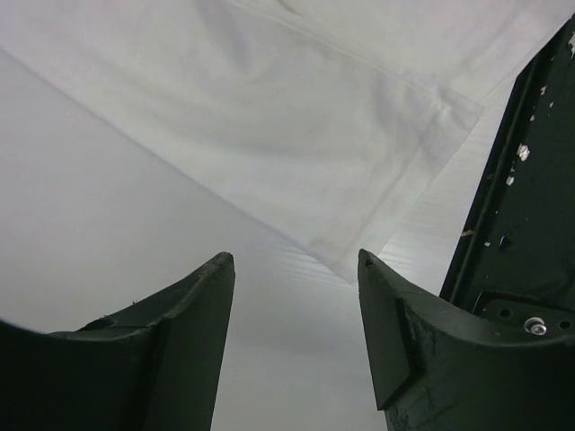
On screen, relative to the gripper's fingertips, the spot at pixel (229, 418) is lower.
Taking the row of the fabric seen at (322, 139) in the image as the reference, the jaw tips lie below it.
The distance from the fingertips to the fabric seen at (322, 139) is 10.4 cm.
